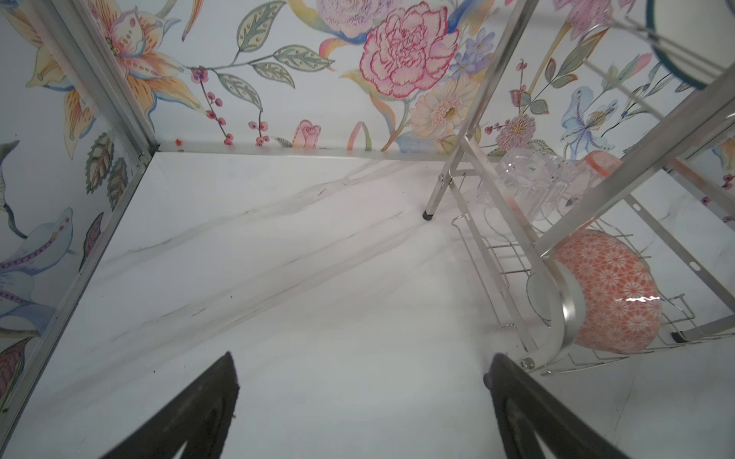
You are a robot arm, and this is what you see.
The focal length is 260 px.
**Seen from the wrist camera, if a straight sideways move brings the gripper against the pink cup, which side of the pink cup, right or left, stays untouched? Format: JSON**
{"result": "right"}

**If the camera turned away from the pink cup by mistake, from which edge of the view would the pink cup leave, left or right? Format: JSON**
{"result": "right"}

